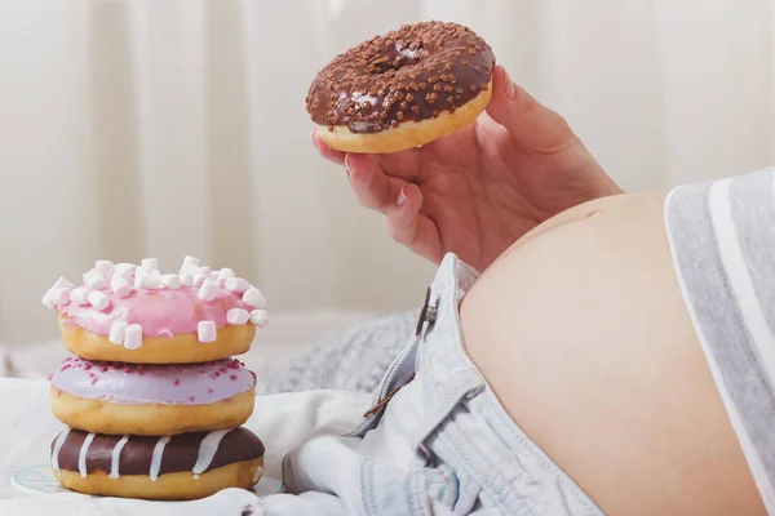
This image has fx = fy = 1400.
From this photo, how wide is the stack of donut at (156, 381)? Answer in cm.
10.0
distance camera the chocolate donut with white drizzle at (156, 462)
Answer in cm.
58.5
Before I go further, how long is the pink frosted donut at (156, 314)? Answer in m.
0.094
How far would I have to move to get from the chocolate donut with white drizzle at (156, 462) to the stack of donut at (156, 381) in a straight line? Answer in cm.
3.4
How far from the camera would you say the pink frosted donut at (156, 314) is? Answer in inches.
22.9
